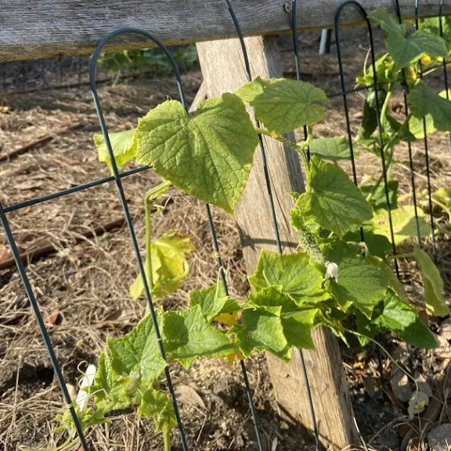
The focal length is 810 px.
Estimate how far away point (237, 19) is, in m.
0.988
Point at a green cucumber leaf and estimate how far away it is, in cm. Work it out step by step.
Pixel: (201, 148)
Edges: (138, 124), (250, 167)
Size in the image = sqrt((250 - 138)**2 + (167 - 124)**2) = 120 px
Actual size ~ 12.3 cm
Depth = focal length * actual size / size in the image = 810 * 12.3 / 120 = 83.0 cm
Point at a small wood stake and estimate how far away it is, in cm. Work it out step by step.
Pixel: (262, 237)
Edges: (231, 40), (331, 447)
Size in the image = sqrt((331 - 231)**2 + (447 - 40)**2) = 419 px
Actual size ~ 57.1 cm
Depth = focal length * actual size / size in the image = 810 * 57.1 / 419 = 110.4 cm
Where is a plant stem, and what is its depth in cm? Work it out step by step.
Pixel: (148, 211)
Edges: (150, 290), (154, 186)
Size in the image = sqrt((154 - 150)**2 + (290 - 186)**2) = 104 px
Actual size ~ 13.5 cm
Depth = focal length * actual size / size in the image = 810 * 13.5 / 104 = 105.1 cm
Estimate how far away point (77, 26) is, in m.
0.862
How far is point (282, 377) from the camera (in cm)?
114.4
